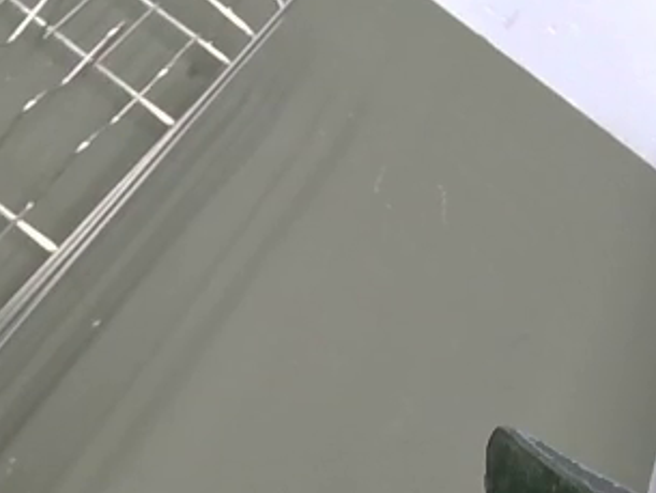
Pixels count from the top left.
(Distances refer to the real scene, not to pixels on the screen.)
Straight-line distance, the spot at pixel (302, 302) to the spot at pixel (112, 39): 194 mm.
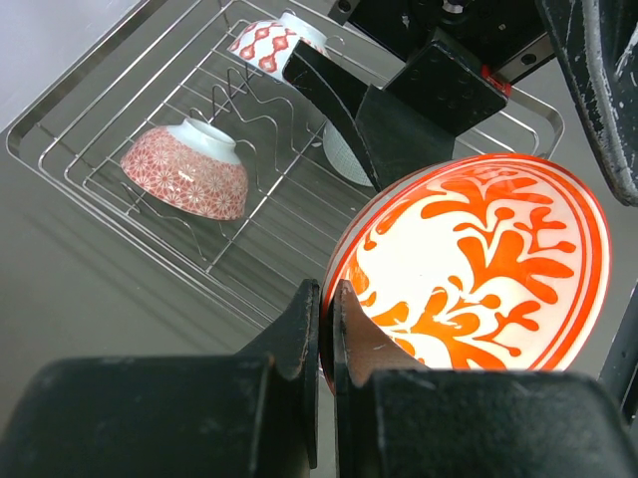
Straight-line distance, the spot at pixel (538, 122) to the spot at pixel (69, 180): 556 mm.
